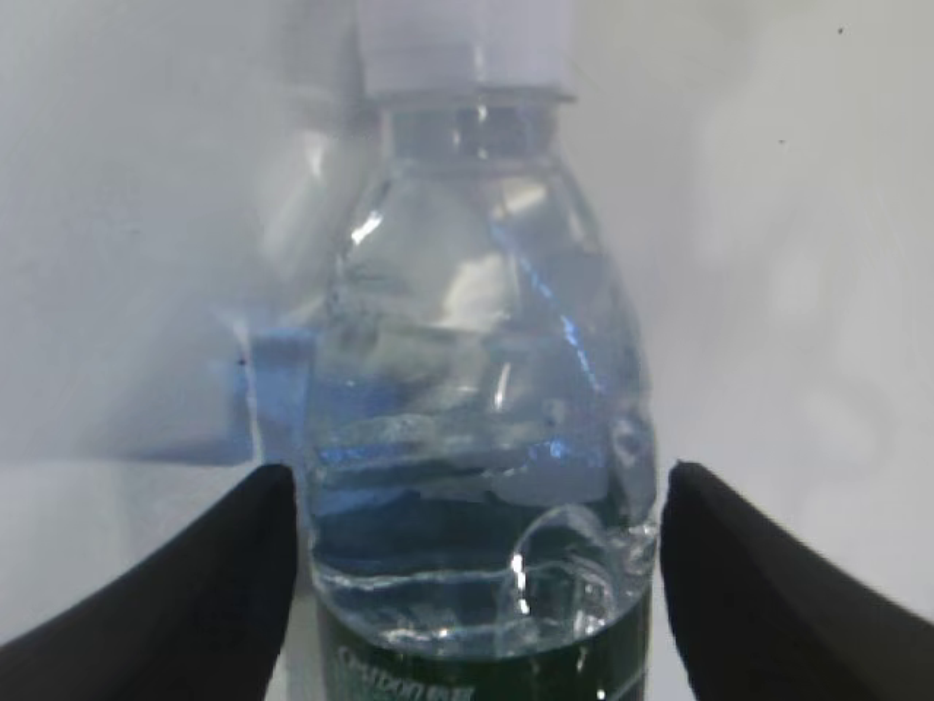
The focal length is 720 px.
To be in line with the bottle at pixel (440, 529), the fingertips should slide 0.6 cm left.
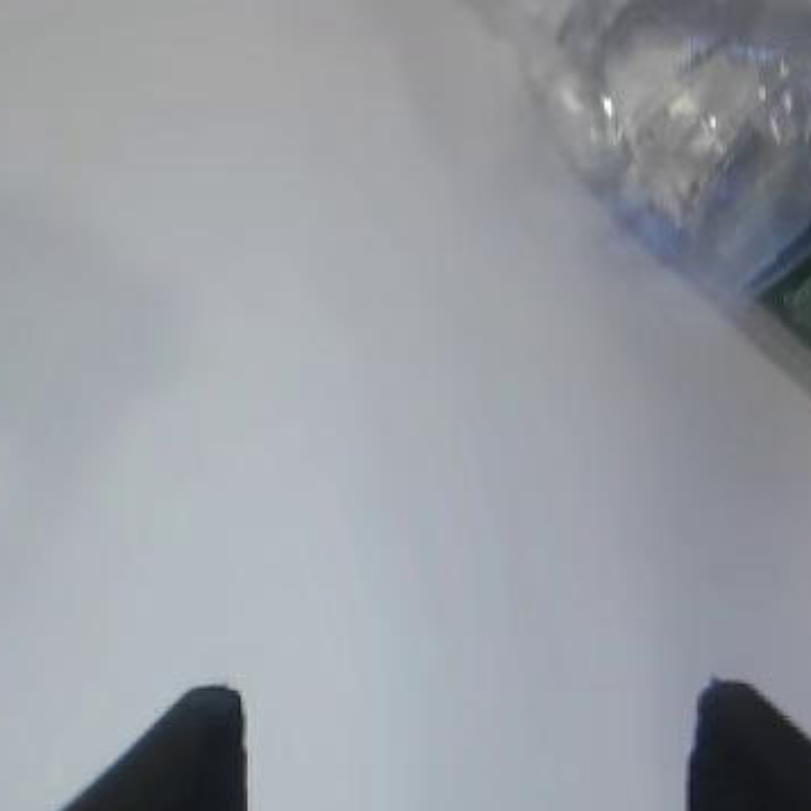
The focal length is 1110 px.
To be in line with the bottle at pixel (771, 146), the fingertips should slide 6.8 cm right.
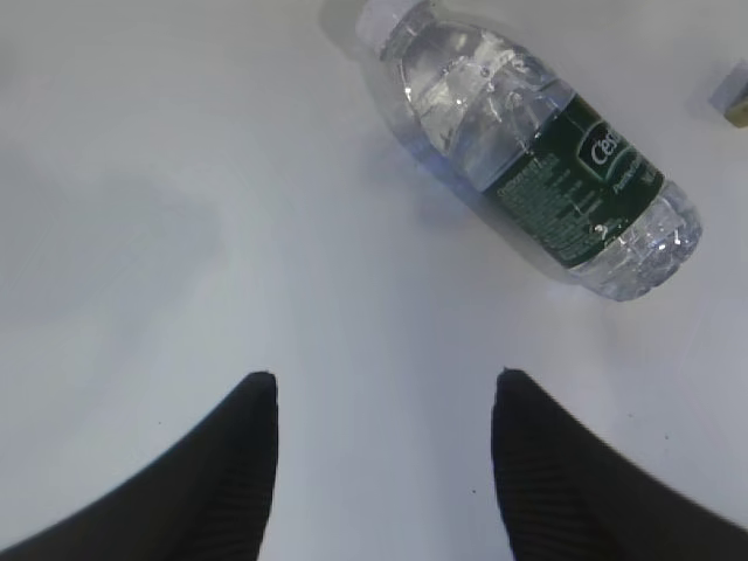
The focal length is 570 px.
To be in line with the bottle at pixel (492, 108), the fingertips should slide 4.7 cm right.
